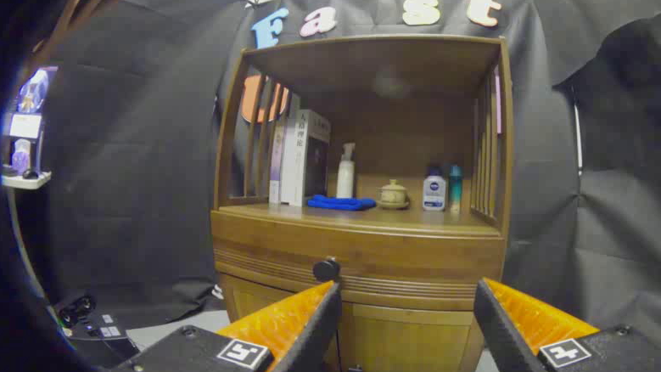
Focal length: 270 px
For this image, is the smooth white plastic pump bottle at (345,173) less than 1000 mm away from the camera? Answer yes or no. Yes
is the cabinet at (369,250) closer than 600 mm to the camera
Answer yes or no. Yes
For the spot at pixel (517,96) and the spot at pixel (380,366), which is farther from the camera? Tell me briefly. the spot at pixel (517,96)
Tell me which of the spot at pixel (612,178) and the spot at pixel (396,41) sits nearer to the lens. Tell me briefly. The spot at pixel (396,41) is closer.
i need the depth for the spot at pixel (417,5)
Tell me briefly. Approximately 1021 mm.
